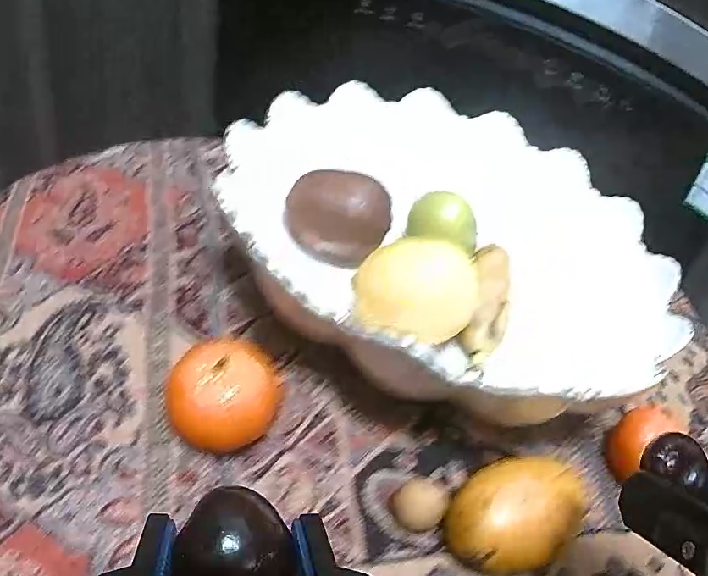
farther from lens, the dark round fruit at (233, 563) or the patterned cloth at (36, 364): The patterned cloth
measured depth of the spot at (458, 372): 19.6 cm
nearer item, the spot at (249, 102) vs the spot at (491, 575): The spot at (491, 575)
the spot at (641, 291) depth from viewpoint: 30.4 cm
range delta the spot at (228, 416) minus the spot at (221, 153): -20.7 cm
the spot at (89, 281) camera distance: 27.0 cm
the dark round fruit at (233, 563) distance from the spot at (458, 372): 12.2 cm
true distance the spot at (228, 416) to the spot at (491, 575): 13.3 cm
